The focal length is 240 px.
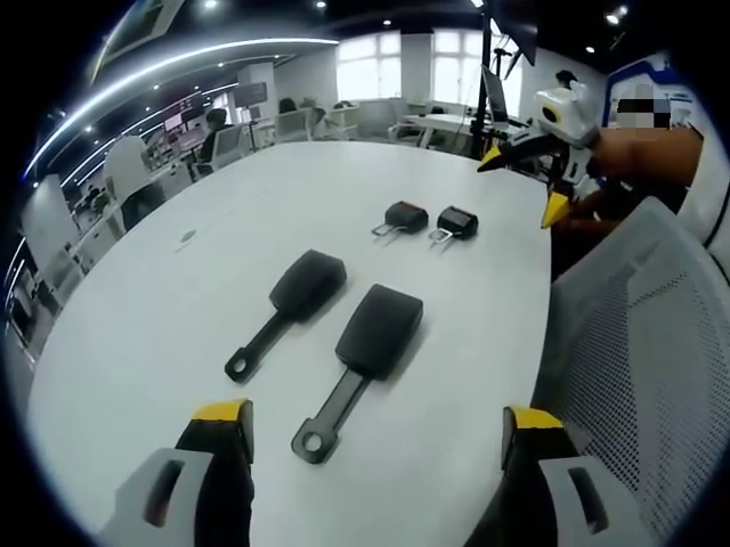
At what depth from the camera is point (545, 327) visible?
206 millimetres

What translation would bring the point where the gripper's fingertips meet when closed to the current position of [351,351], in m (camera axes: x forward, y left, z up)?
(0.061, 0.021, 0.013)

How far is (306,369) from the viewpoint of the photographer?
18.9 cm

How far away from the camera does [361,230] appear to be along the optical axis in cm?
32.8

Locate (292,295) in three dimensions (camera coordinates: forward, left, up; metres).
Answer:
(0.217, 0.077, -0.004)

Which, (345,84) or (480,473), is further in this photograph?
(345,84)

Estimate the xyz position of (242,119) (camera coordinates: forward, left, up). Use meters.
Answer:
(2.493, 1.965, 2.552)

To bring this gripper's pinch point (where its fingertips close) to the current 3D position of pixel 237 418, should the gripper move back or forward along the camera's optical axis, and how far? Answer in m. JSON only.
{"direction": "back", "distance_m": 0.039}

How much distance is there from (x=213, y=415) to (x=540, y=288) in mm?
319

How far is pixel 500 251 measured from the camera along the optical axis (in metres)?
0.292

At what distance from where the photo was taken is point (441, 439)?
0.147 m

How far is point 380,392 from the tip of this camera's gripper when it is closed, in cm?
6.3

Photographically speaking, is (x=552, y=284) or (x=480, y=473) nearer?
(x=480, y=473)

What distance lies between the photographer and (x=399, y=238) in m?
0.312

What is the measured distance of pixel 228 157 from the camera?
169.5 centimetres

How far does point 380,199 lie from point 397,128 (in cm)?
244.1

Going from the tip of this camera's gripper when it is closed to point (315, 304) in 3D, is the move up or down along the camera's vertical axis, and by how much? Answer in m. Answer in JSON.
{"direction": "up", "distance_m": 0.046}

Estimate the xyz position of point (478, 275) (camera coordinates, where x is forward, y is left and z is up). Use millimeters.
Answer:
(261, -119, 18)

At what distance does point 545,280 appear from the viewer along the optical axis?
252 mm

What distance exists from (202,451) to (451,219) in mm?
340

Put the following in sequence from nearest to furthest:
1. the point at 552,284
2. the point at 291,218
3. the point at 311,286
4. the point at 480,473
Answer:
the point at 480,473, the point at 311,286, the point at 552,284, the point at 291,218

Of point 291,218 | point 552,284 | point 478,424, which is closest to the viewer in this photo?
point 478,424

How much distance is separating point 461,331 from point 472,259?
11.2 cm

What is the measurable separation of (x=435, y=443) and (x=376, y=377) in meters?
0.068

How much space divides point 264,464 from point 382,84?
5.164 meters

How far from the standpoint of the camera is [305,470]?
13.2 centimetres

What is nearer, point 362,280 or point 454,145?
point 362,280
